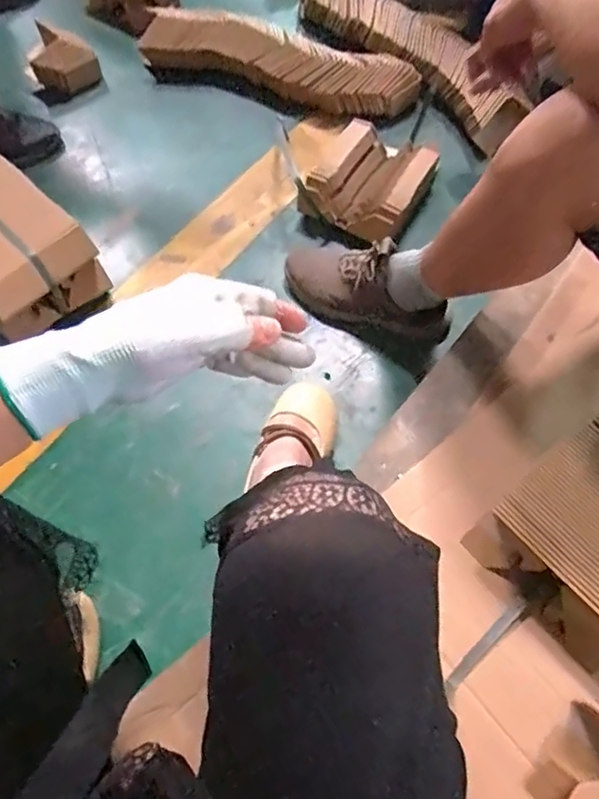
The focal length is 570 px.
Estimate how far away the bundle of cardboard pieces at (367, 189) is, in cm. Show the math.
Edges: (320, 157), (418, 206)
True size ≈ 18.4 cm
Size in pixels = √((418 - 320)² + (206 - 157)²) = 110 px
Depth = focal length · true size / size in pixels = 570 · 18.4 / 110 = 95.3 cm
